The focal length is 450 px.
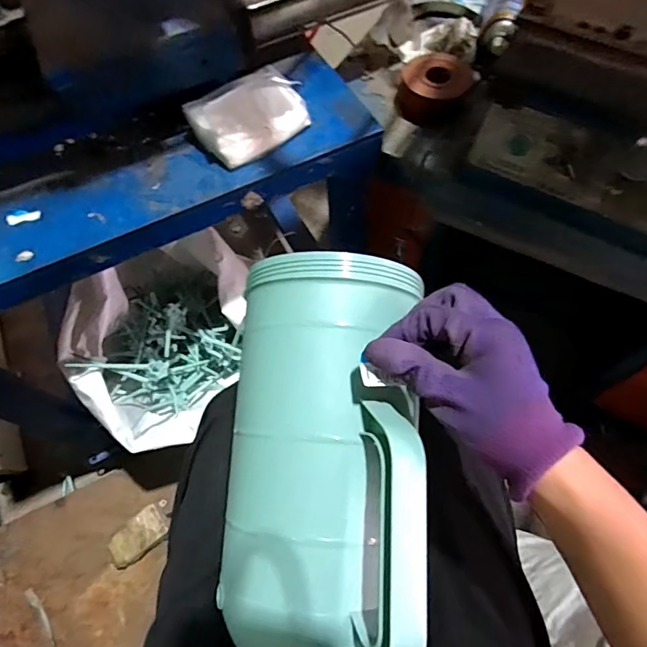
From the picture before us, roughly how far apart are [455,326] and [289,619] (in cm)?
21.2

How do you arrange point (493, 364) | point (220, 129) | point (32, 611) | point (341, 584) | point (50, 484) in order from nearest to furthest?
1. point (493, 364)
2. point (341, 584)
3. point (220, 129)
4. point (32, 611)
5. point (50, 484)

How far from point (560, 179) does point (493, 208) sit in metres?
0.091

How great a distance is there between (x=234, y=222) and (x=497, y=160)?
2.913 feet

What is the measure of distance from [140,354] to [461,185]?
0.561m

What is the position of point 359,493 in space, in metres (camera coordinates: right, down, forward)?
(0.024, 0.115, 0.306)

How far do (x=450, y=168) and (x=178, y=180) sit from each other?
1.160ft

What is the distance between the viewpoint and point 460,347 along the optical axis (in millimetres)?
281

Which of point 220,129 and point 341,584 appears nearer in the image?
point 341,584

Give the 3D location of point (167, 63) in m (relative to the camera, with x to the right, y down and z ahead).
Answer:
(-0.169, -0.282, 0.491)

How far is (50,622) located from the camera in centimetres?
79.6

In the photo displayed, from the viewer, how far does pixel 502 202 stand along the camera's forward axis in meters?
0.602

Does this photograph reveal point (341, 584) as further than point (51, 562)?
No

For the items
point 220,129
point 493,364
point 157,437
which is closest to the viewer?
point 493,364

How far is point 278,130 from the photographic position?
52.3 centimetres

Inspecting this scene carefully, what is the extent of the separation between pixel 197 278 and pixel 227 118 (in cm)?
34.6

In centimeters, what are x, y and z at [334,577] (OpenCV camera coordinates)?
(0.7, 16.5, 29.5)

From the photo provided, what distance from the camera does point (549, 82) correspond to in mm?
498

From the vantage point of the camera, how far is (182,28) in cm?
47.1

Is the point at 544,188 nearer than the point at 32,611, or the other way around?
the point at 544,188

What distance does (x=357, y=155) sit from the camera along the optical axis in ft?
1.872

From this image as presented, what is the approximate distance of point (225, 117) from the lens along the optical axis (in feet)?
1.658

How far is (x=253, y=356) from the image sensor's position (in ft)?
1.194
